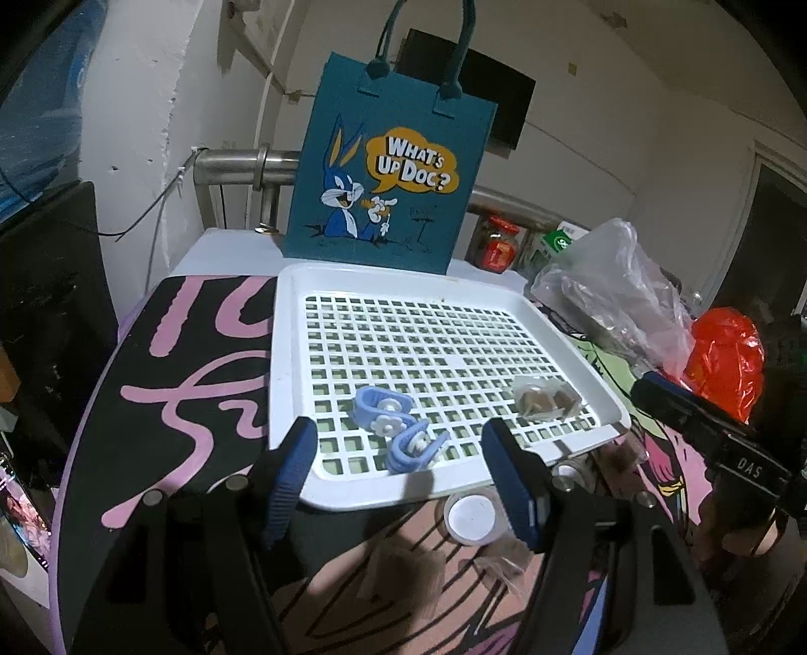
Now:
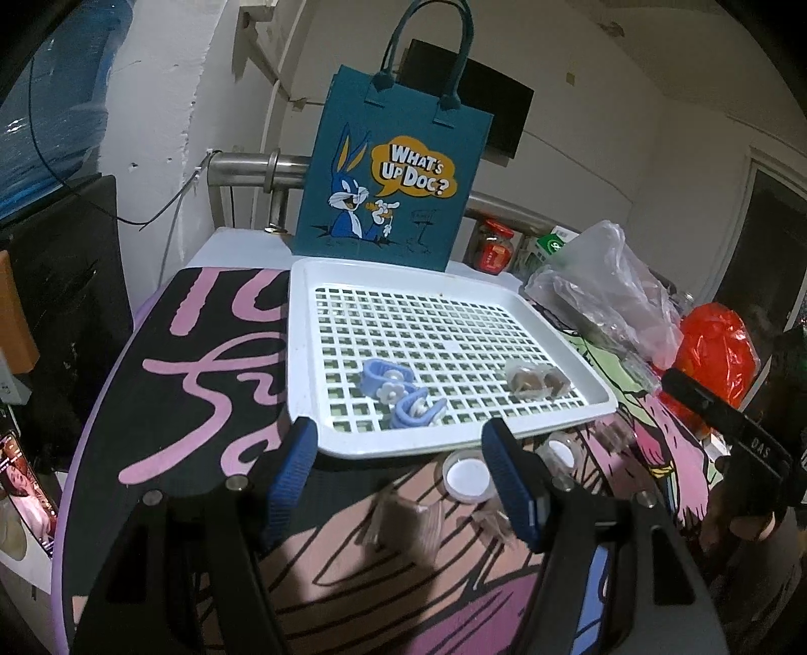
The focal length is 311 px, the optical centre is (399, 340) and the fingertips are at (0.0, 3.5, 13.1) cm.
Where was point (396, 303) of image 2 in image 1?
[394, 312]
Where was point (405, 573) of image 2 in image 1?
[402, 623]
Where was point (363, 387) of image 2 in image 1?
[356, 417]
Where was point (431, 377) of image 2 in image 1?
[432, 400]
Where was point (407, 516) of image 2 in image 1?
[404, 567]
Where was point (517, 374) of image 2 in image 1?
[526, 393]
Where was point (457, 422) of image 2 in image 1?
[460, 455]
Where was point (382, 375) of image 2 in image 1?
[376, 406]
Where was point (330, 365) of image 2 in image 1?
[320, 389]
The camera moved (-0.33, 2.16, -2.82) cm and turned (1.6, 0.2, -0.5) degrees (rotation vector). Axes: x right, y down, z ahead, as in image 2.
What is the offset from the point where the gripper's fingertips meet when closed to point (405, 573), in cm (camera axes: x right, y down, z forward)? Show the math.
Match in image 1: (402, 623)
Lens distortion: too large to triangulate
Depth ≈ 13.5 cm
Right of the camera ≈ 0.3 cm
Down from the camera ≈ 12.8 cm
Offset = (right, down, depth) - fingertips = (0.3, 12.8, 13.5) - (0.0, 3.5, 13.1) = (0.3, 9.3, 0.4) cm
If I closed now, would that point be between the fingertips? no
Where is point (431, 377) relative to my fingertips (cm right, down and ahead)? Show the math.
Match in image 1: (432, 400)
Lens distortion: small
Without the rotation = (432, 400) rotated by (-1.6, -0.2, 0.5) degrees = (431, 409)
Disparity in y = 409 - 377 = 32 px
Pixels from centre = 409 - 340 = 69 px
Depth = (focal length · move down - pixels from centre · move ahead) / disparity = (311 · 2.16 - 69 · (-2.82)) / 32 = (671.76 - (-194.58)) / 32 = 866.34 / 32 = 27.1 cm
Right of the camera = (x - centre x) · depth / focal length = (431 - 399) · 27.1 / 311 = 2.8 cm
Down from the camera = (y - centre y) · depth / focal length = (377 - 340) · 27.1 / 311 = 3.2 cm
Offset = (right, down, depth) - fingertips = (2.8, 3.2, 27.1) - (0.0, 3.5, 13.1) = (2.8, -0.3, 14.0) cm
If I closed now, would that point be between the fingertips? no
